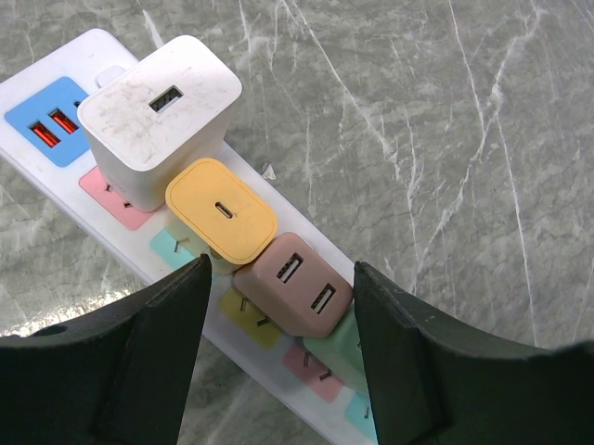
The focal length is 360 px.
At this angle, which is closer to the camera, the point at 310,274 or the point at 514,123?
the point at 310,274

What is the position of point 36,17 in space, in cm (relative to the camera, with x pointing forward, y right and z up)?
(20.2, -14.6, 11.7)

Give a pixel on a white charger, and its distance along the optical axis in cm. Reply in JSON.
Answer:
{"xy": [158, 111], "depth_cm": 12.5}

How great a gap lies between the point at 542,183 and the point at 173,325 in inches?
13.14

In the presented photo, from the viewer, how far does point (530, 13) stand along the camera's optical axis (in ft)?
1.210

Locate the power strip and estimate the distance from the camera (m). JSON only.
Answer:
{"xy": [88, 51], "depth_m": 0.177}

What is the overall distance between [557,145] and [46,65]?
0.396 m

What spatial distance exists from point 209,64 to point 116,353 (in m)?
0.107

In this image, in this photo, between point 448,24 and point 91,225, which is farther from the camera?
point 448,24

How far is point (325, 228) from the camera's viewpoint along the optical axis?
23.3cm

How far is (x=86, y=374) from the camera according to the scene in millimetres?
63

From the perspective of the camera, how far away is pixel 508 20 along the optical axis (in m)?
0.353

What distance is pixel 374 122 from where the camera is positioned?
0.874ft

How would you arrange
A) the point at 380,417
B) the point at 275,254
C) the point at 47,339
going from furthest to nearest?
1. the point at 275,254
2. the point at 380,417
3. the point at 47,339

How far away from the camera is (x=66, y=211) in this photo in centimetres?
16.2

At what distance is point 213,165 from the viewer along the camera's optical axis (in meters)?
0.141

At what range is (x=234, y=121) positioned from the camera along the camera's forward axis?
0.228 m

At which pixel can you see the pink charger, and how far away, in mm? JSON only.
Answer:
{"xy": [291, 283], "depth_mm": 139}

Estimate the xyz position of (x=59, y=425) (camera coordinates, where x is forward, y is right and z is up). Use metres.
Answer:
(0.061, -0.040, -0.034)

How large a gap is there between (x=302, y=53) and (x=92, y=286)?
7.98 inches
